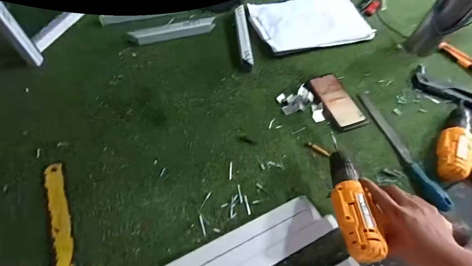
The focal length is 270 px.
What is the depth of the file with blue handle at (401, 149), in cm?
58.9
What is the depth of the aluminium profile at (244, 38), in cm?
75.4
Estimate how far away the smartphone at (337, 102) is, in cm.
65.3
